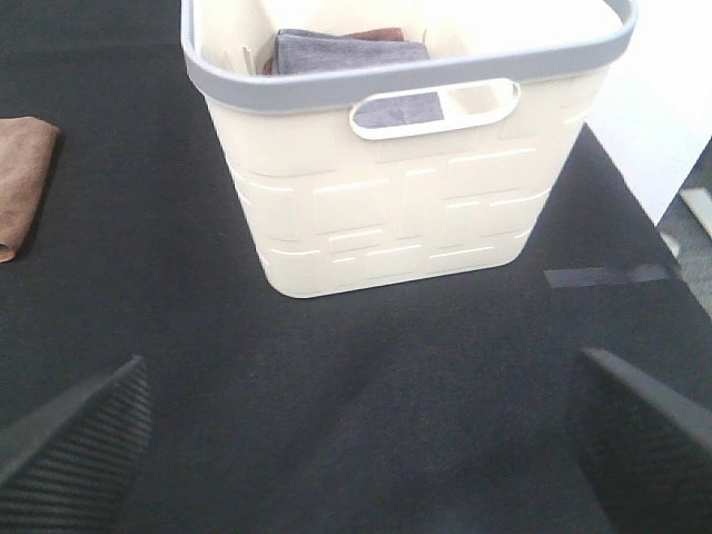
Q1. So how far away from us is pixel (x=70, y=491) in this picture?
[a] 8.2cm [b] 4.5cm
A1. [a] 8.2cm

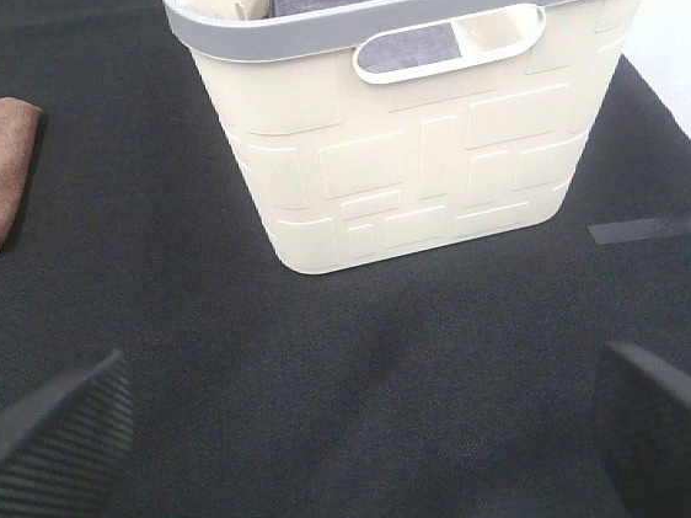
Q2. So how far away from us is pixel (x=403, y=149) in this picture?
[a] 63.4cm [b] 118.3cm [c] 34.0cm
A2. [c] 34.0cm

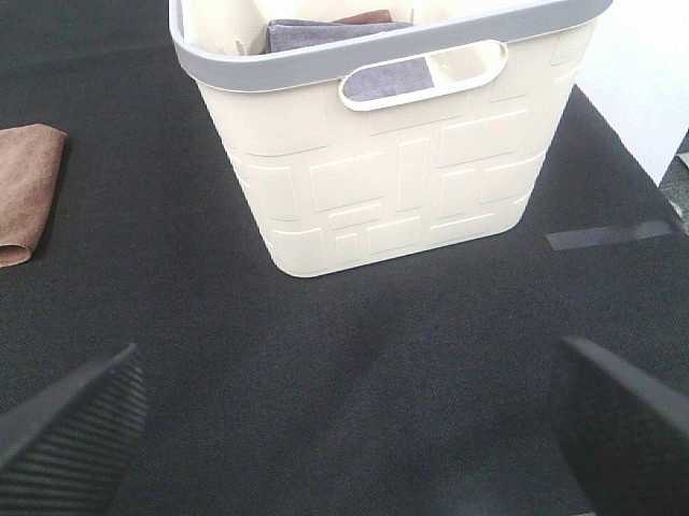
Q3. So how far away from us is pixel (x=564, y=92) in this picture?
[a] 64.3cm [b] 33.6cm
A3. [b] 33.6cm

